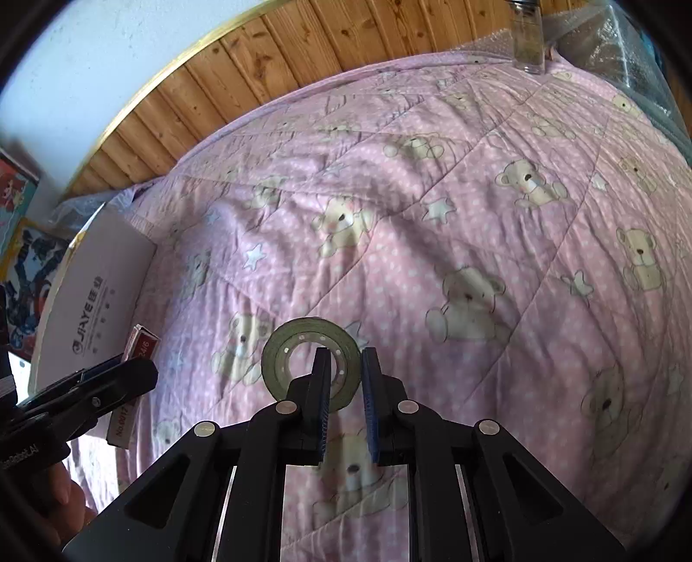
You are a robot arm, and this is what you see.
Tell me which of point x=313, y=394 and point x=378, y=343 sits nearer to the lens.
point x=313, y=394
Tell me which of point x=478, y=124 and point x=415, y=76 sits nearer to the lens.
point x=478, y=124
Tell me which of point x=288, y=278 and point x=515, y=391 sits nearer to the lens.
point x=515, y=391
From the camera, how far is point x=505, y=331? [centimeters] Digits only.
13.2
